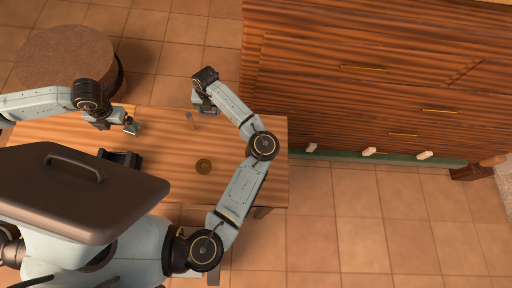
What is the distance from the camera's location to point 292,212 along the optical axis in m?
1.844

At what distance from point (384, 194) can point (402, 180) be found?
21.8cm

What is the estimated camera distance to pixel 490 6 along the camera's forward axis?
924 mm

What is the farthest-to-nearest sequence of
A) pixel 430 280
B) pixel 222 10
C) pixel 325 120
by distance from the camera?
1. pixel 222 10
2. pixel 430 280
3. pixel 325 120

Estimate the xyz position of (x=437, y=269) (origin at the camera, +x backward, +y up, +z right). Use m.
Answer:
(-1.799, -0.911, 1.318)

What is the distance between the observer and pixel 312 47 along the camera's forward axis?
2.859 feet

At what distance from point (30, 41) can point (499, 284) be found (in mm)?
3769

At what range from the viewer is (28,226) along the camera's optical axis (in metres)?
0.310

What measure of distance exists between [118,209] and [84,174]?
0.120 m

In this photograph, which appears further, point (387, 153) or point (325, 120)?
point (387, 153)

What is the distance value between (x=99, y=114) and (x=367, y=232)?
6.115 feet

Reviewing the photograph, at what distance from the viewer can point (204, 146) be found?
1121 millimetres

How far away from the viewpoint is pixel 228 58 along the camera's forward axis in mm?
2329

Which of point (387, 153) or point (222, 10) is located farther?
point (222, 10)

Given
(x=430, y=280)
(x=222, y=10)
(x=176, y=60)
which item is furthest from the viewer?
(x=222, y=10)

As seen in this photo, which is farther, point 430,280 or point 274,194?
point 430,280

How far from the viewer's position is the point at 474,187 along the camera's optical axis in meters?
2.087

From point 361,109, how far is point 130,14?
7.753 ft

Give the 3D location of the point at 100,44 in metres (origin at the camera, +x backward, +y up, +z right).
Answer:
(-1.778, 0.714, -1.115)

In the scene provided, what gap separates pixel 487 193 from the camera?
6.820 ft

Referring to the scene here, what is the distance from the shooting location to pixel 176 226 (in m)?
0.636

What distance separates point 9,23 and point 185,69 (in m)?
1.622

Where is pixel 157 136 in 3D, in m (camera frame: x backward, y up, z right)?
(-1.115, 0.034, -0.443)
